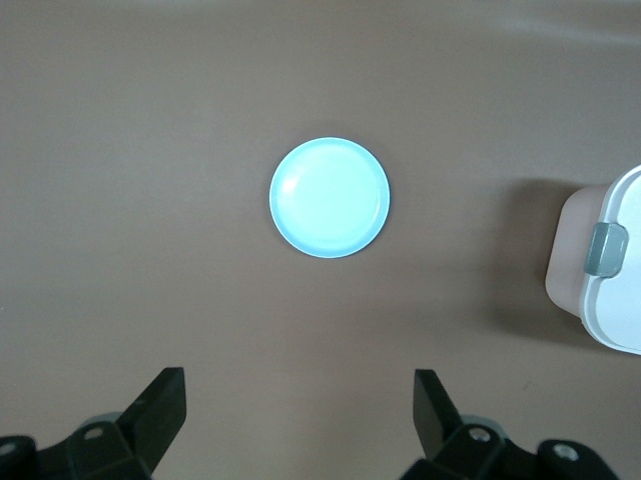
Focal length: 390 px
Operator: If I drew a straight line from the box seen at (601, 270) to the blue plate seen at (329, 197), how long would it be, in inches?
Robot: 14.8 inches
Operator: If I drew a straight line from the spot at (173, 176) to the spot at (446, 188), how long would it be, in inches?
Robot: 17.2 inches
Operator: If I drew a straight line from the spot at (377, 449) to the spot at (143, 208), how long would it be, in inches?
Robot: 22.1 inches
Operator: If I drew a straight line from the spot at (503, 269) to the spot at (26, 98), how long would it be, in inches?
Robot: 32.1 inches
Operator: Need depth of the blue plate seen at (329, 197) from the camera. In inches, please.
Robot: 24.3 inches
